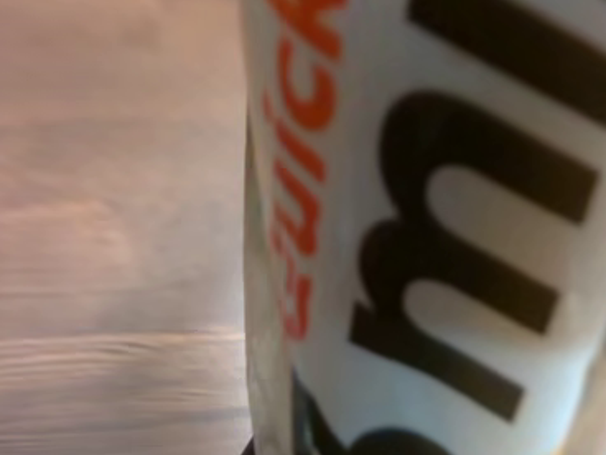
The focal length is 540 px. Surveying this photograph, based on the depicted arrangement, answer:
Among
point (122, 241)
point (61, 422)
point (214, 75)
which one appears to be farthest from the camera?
point (214, 75)

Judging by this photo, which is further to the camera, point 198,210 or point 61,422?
point 198,210

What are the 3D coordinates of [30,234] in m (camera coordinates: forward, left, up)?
(0.528, 0.241, -0.006)

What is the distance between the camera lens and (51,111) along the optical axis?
0.562 m

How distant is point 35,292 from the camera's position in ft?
1.694

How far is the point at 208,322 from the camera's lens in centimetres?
52.5

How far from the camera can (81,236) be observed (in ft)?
1.749

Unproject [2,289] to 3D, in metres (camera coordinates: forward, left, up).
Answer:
(0.514, 0.256, -0.052)

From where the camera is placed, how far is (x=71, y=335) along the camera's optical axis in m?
0.510

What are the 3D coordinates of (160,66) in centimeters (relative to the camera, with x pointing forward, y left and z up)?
(58.8, 14.7, 17.0)

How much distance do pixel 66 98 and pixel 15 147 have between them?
0.066 m

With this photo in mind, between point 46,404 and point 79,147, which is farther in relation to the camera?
point 79,147

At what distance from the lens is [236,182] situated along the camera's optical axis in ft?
1.852

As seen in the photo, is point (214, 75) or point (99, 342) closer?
point (99, 342)

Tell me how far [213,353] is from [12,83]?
1.075 ft

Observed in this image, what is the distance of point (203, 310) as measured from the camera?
52.7cm

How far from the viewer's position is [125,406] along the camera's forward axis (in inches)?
19.66

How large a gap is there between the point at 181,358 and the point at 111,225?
0.466 feet

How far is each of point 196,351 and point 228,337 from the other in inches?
1.17

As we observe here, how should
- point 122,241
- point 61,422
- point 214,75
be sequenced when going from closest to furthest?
point 61,422 < point 122,241 < point 214,75

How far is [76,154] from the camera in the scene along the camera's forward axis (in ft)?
1.816

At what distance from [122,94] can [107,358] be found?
10.18 inches

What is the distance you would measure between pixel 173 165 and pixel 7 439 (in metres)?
0.268
